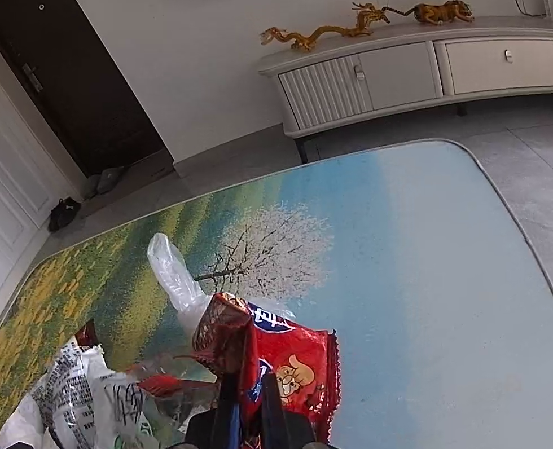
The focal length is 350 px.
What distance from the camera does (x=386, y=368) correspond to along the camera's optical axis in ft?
0.50

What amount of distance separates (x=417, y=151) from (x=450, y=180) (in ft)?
0.18

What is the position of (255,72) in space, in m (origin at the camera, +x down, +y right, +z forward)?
(-0.659, -0.077, 1.392)

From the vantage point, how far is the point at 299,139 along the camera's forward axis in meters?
1.33

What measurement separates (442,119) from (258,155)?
82.9 cm

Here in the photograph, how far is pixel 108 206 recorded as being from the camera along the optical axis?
189.2cm

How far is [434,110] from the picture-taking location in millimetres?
1387

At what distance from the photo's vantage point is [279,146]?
61.75 inches

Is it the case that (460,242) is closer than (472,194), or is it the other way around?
(460,242)

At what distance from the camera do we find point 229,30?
4.195ft

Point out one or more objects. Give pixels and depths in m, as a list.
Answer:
- red snack wrapper (298, 372): 0.124 m
- white TV cabinet (439, 68): 1.101 m
- table (422, 328): 0.164 m
- bag (95, 412): 0.133 m

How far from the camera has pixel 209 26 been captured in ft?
4.17

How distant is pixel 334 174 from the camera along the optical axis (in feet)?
1.00

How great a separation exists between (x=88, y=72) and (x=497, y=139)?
7.444ft

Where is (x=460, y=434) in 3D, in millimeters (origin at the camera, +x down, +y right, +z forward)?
(84, 83, 115)

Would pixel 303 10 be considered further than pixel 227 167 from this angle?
No

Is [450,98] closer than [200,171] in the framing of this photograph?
Yes

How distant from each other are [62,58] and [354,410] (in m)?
2.54
